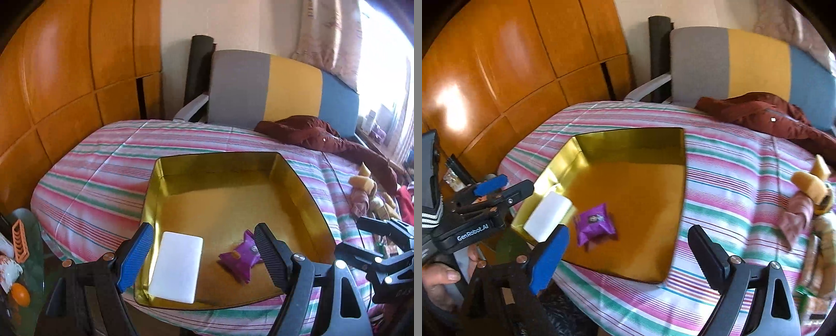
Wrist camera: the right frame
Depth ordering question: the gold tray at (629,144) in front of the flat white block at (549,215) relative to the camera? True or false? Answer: false
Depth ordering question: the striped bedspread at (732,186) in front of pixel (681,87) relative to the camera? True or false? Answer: true
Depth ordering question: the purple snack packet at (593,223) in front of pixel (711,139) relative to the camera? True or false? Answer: true
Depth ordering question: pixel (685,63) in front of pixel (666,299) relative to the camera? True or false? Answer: false
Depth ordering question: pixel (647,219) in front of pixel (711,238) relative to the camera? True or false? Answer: false
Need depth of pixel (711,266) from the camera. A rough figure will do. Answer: Measured from the camera, pixel (711,266) is 0.07 m away.
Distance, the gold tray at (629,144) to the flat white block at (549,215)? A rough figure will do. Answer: From the gold tray at (629,144) to the flat white block at (549,215) it is 0.23 m.
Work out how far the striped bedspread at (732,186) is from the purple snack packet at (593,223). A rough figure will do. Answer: The 3D distance between the striped bedspread at (732,186) and the purple snack packet at (593,223) comes to 0.23 m.
